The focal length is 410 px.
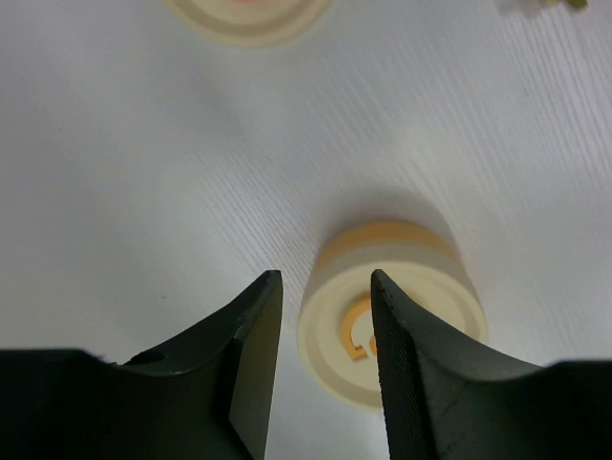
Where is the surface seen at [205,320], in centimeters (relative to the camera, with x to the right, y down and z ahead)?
(-2.3, 2.0, 9.5)

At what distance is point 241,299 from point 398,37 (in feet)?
0.648

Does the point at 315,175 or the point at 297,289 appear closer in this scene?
the point at 315,175

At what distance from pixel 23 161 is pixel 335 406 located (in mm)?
318

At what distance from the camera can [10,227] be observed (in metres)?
0.333

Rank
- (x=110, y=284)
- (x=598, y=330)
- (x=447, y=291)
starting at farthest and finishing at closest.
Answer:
(x=110, y=284) > (x=598, y=330) > (x=447, y=291)

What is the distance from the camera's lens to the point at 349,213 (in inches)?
11.34

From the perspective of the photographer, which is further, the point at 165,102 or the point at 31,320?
the point at 31,320

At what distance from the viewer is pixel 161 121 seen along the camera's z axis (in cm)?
27.9

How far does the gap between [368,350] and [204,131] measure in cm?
17.8

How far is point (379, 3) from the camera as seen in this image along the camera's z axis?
232 mm

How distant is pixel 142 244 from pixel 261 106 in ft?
0.476

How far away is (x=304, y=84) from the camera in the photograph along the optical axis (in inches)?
10.09

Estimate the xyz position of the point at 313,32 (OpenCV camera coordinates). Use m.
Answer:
(0.004, -0.118, 0.243)

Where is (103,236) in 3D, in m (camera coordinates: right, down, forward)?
(-0.157, 0.005, 0.324)

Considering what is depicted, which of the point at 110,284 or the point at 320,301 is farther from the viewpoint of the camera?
the point at 110,284

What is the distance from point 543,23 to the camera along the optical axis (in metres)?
0.224

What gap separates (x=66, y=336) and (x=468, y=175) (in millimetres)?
363

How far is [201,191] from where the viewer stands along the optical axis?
29.7 cm

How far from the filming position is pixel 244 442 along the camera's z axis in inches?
3.32

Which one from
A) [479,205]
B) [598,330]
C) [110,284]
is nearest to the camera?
[479,205]

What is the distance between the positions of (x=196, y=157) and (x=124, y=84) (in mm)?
65

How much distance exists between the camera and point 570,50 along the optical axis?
0.745 ft
